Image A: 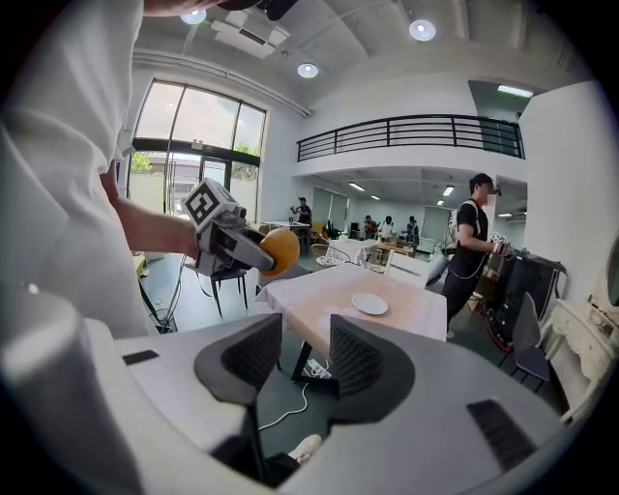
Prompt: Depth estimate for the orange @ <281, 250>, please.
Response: The camera is 0.22 m from the orange @ <281, 250>.

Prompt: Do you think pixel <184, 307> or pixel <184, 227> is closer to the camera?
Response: Looks like pixel <184, 227>.

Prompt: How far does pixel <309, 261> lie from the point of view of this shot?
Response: About 3.52 m from the camera.

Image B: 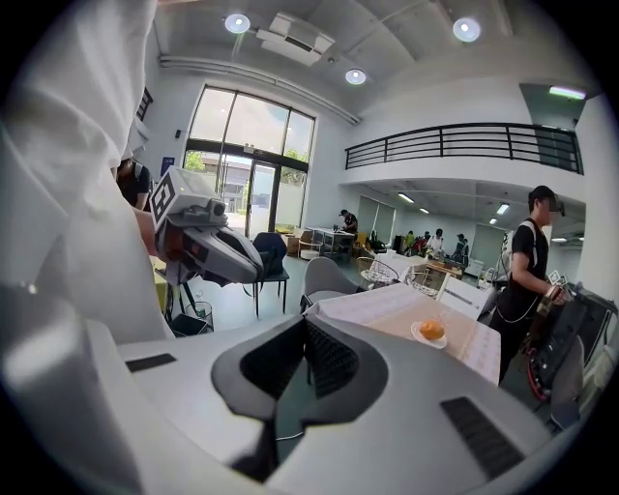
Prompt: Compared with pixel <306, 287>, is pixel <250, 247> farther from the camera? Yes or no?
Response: no

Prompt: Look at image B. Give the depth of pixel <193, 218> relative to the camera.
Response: I'd say 0.16 m.

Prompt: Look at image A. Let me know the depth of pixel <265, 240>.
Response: 0.23 m from the camera.

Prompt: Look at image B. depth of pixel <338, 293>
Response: Close to 1.13 m.

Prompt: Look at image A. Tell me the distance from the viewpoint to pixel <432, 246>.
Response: Roughly 5.53 m.

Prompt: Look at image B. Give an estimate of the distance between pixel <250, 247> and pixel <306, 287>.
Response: Just about 0.80 m.

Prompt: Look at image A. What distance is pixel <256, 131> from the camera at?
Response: Approximately 3.80 m.

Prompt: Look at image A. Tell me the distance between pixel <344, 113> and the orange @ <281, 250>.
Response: 5.12 m

